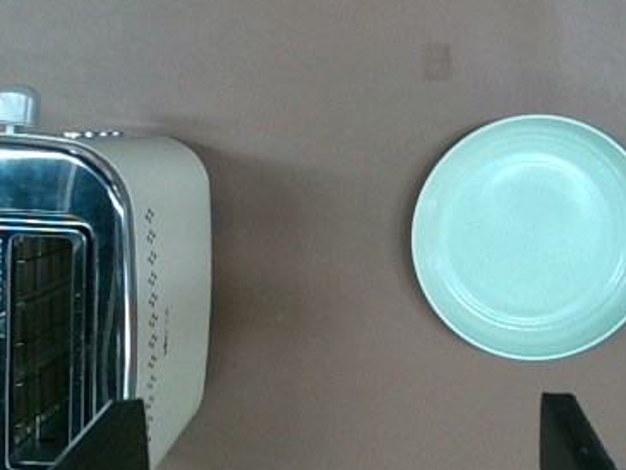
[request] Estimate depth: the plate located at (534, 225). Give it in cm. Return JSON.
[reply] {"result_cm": 54.8}
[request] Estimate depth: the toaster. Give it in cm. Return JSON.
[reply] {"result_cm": 37.3}
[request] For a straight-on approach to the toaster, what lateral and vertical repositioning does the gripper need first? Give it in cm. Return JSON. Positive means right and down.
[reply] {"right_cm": -16.0, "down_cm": -1.0}
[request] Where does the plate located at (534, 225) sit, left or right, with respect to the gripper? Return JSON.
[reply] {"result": "right"}
